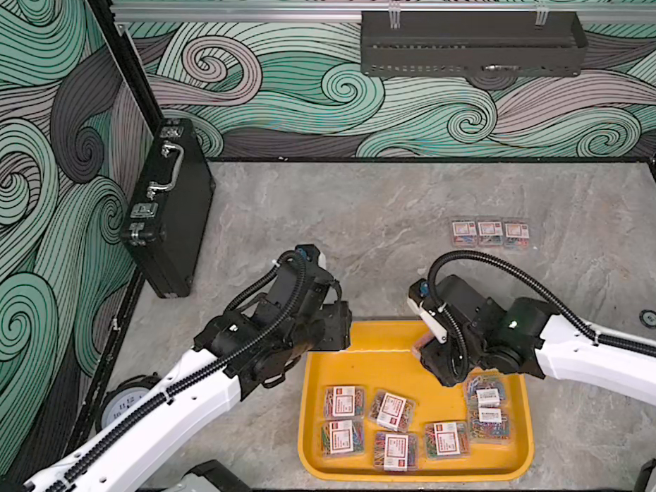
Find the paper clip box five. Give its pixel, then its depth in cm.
(393, 411), 82.7 cm
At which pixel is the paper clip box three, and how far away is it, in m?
(490, 233), 1.071 m
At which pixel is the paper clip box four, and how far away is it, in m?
(340, 402), 0.841 m
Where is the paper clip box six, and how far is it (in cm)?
(337, 437), 80.6 cm
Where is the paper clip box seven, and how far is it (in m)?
(393, 452), 0.789 m
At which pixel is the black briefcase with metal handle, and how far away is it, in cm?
(163, 230), 86.4 cm
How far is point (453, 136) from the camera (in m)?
1.233
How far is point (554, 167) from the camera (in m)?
1.230
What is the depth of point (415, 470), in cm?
79.3
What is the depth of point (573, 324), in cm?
53.6
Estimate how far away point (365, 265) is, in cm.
104.7
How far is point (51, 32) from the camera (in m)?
0.845
